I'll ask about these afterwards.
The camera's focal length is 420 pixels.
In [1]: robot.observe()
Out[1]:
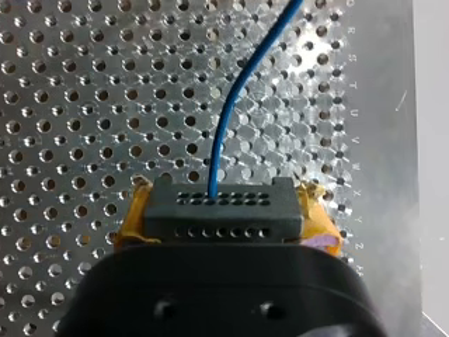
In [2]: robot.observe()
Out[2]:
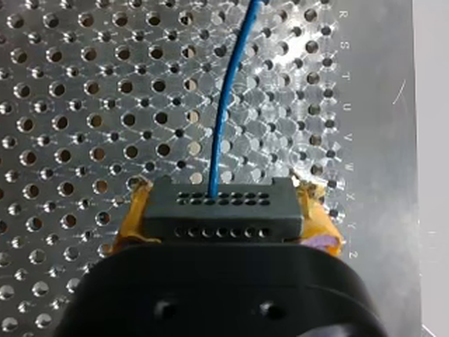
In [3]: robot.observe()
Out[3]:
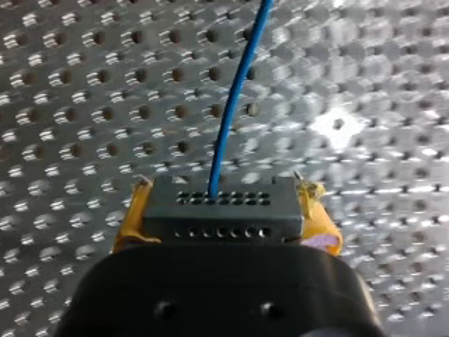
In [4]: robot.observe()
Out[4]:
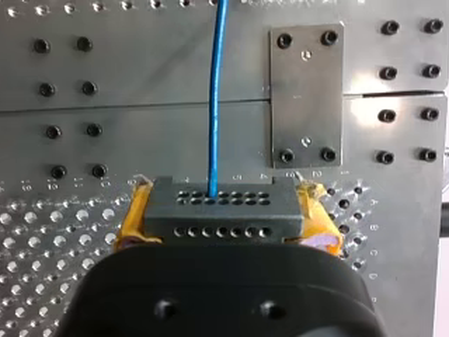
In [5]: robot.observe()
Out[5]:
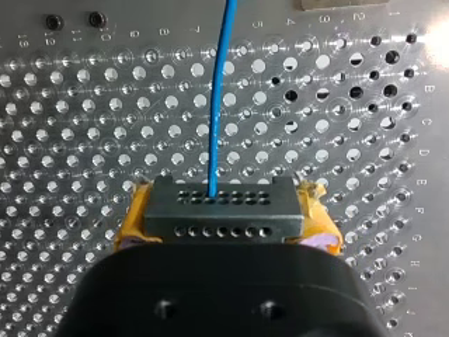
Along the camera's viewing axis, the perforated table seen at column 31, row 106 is 307 millimetres out.
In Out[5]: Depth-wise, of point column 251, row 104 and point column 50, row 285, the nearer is point column 251, row 104.
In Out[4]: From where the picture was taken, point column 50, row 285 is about 339 millimetres away.
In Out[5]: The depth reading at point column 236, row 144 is 292 millimetres.
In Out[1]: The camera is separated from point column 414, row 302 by 345 millimetres.
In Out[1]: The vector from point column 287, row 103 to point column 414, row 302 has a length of 194 millimetres.
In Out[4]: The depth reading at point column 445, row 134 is 310 millimetres.
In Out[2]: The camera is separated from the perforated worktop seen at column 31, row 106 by 267 millimetres.
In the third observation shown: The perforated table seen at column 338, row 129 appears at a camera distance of 248 millimetres.
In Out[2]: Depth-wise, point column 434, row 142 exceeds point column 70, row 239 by 43 millimetres.
